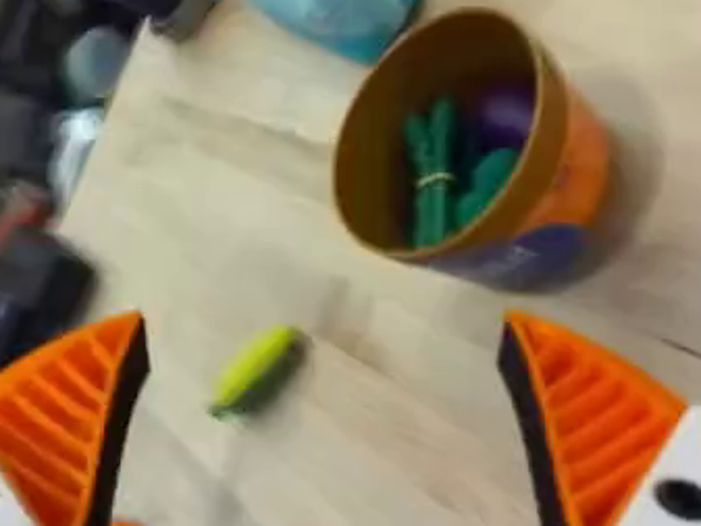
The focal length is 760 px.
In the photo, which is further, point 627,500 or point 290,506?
point 290,506

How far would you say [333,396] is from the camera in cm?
53.7

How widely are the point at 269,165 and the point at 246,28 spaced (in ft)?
0.61

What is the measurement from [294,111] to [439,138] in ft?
0.84

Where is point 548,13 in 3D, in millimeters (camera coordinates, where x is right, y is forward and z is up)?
(126, 501, 160)

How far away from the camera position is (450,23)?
413 millimetres

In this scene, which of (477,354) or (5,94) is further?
(5,94)

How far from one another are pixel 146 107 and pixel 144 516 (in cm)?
47.9

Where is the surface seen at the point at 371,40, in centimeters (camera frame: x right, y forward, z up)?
(1.5, 58.8, 17.0)

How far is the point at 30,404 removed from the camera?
0.14m

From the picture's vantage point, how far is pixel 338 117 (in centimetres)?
62.7

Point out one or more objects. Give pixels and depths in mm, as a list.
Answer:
- vegetable [252, 364]: 565 mm
- bucket [475, 142]: 455 mm

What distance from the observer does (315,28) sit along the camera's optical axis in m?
0.57

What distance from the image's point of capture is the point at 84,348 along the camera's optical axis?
16.1cm

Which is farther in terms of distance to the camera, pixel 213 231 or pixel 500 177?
pixel 213 231

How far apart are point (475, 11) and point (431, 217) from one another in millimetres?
111

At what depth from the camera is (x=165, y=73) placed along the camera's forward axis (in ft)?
2.90

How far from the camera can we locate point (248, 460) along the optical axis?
581 millimetres
